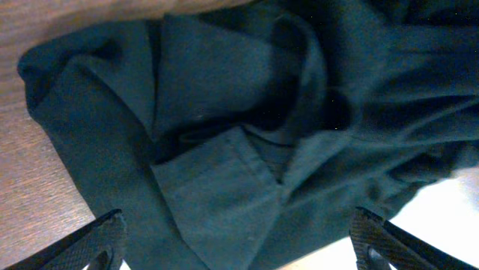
How far must you still advance to be level with the black fabric @ 250,118? Answer in a sentence. Answer: The fingertips would draw level with the black fabric @ 250,118 after a forward move of 7.8 centimetres.
vertical offset of the black fabric @ 250,118 from the tool axis in the gripper's own frame? Answer in a sentence. Answer: To bring the jaws onto the black fabric @ 250,118 vertically in the wrist view, the gripper should travel 1.1 centimetres up.
How far left/right must the TCP travel to sit in line with the black fabric @ 250,118? Answer in a sentence. Answer: To be in line with the black fabric @ 250,118, the fingertips should slide 0.8 centimetres right.
